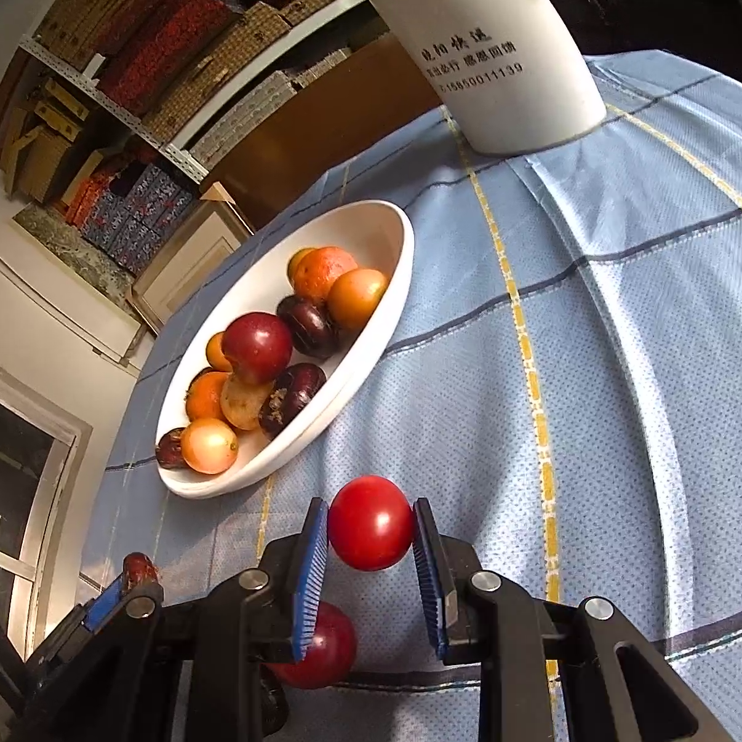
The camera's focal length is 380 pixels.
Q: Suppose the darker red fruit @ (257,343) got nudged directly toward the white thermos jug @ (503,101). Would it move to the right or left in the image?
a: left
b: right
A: b
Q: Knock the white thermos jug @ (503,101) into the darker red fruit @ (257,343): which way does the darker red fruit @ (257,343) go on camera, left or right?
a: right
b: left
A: b
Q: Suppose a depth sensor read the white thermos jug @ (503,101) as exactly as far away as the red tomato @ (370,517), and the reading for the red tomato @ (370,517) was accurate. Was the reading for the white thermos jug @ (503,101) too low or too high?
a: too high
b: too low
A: b
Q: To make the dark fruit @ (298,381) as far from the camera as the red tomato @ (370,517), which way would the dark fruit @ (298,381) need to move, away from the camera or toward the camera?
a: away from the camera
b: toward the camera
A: b
